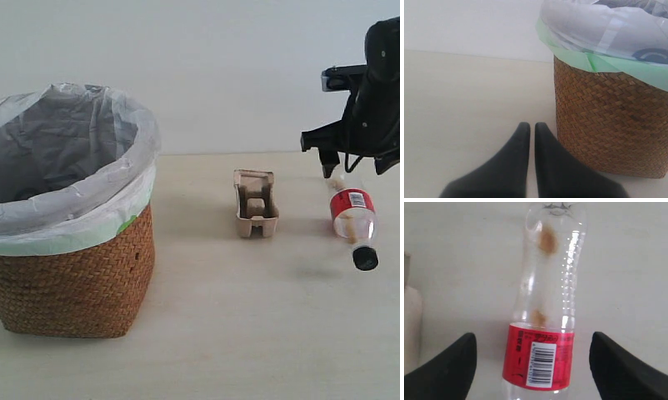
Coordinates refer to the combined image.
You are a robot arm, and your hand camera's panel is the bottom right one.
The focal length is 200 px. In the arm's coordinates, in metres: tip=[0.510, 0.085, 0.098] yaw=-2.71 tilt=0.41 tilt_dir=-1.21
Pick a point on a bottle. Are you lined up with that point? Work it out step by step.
Bottle: pixel (544, 326)
Spot straight below the gripper: (531, 334)
Gap right in the picture ≈ 0.016 m
Gap up in the picture ≈ 0.001 m
Picture right, in the arm's axes = (cos(yaw), sin(yaw)) = (cos(-2.71), sin(-2.71)) = (-0.908, -0.418)
Picture up, in the arm's axes = (-sin(yaw), cos(yaw)) = (0.418, -0.908)
Move = gap right × picture right + gap up × picture up = 0.016 × (-0.908, -0.418) + 0.001 × (0.418, -0.908) = (-0.014, -0.008) m
Goal = tip + move = (0.510, 0.085) + (-0.014, -0.008) = (0.496, 0.077) m
Distance to move = √((-0.014)² + (-0.008)²) = 0.016 m
Lined up (within 0.02 m)? 0.016 < 0.02, so yes
